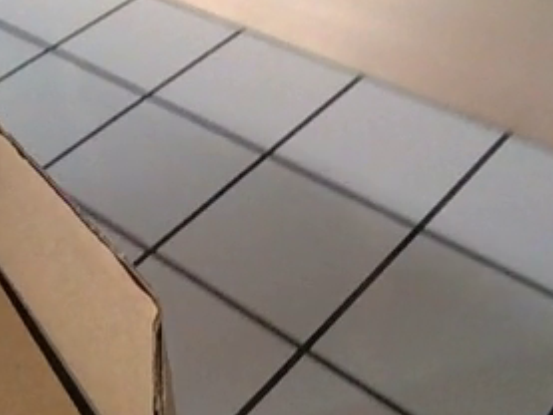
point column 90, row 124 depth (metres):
0.496
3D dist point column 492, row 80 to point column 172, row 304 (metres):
0.225
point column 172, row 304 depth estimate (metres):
0.393
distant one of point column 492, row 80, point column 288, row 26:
point column 288, row 26
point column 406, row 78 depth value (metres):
0.511
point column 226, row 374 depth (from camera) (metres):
0.363
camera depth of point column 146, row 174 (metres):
0.463
